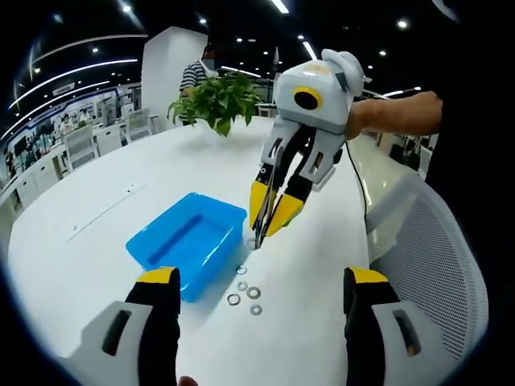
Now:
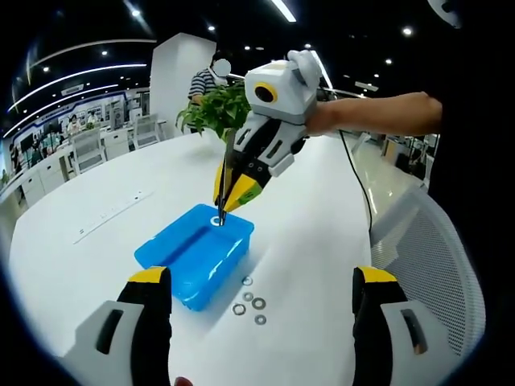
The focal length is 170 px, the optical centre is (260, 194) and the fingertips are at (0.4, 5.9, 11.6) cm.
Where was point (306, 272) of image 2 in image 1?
[301, 260]
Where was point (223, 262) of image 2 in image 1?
[216, 251]
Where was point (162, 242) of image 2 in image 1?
[154, 233]
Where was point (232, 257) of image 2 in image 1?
[224, 246]
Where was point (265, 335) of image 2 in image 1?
[261, 327]
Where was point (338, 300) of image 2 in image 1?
[333, 291]
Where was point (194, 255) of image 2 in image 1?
[187, 245]
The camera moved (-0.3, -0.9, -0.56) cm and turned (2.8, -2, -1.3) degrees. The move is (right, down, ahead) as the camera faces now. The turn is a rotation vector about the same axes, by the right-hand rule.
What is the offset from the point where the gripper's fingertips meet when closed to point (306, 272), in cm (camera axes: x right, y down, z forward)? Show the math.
Same point in image 1: (301, 260)
Lens distortion: small
Corrected for the turn = (301, 260) rotated by (-2.8, 2, 1.3) degrees = (307, 271)
Disparity in x = 307 − 306 = 1 px, too small to triangulate
Depth ≈ 25.5 cm
Right of the camera ≈ 7.7 cm
Down from the camera ≈ 13.0 cm
Offset = (right, down, depth) − fingertips = (7.7, 13.0, 25.5) − (0.4, 5.9, 11.6) = (7.3, 7.1, 13.9) cm
Would closing now pinch that exact spot? no
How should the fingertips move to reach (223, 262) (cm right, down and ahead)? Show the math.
Same point in image 1: (216, 251)
Lens distortion: small
Corrected for the turn = (216, 251) rotated by (-2.8, 2, 1.3) degrees = (220, 259)
Disparity in x = 220 − 223 = -3 px, too small to triangulate
Depth ≈ 20.6 cm
Right of the camera ≈ -4.9 cm
Down from the camera ≈ 9.0 cm
Offset = (right, down, depth) − fingertips = (-4.9, 9.0, 20.6) − (0.4, 5.9, 11.6) = (-5.3, 3.1, 9.0) cm
Would closing now pinch that exact spot? no
